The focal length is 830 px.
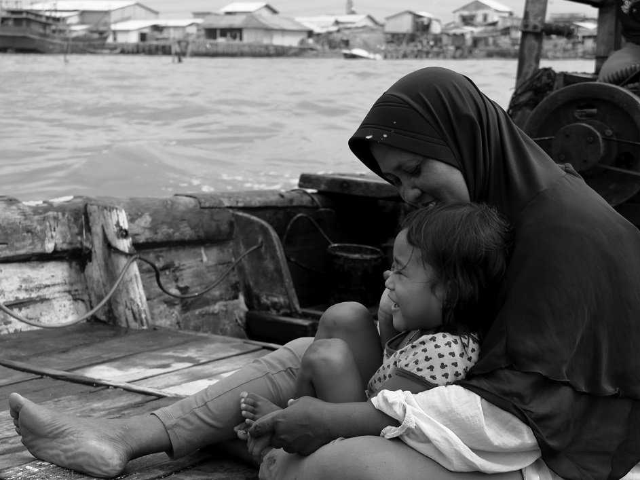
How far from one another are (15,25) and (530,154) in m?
70.0

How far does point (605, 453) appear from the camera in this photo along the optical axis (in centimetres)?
161

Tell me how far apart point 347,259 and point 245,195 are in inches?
28.2

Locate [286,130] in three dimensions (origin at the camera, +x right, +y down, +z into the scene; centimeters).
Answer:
(-78, -252, 1910)

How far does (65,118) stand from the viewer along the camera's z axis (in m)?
20.2

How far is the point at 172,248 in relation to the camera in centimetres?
392

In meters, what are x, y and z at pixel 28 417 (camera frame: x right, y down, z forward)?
(-0.71, 0.43, 2.01)

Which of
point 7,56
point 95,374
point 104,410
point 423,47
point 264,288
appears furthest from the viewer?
point 423,47

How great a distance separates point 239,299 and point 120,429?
223 centimetres

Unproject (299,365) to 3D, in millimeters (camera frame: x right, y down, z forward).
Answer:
(-52, 323, 2135)

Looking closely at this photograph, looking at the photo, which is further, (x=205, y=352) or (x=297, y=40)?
(x=297, y=40)

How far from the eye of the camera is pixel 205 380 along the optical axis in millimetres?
2816

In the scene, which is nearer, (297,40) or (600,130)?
(600,130)

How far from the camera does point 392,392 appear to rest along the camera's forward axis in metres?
1.58

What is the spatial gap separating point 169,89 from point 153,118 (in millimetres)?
7879

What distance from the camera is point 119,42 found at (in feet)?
256

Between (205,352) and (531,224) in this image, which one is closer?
(531,224)

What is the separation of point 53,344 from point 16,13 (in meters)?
69.8

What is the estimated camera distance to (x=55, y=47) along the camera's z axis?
221ft

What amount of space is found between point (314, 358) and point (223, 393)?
14.0 inches

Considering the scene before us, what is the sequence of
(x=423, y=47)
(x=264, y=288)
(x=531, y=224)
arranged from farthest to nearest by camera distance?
(x=423, y=47) > (x=264, y=288) > (x=531, y=224)

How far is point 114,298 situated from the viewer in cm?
360

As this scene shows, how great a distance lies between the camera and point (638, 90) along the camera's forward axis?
13.4 ft
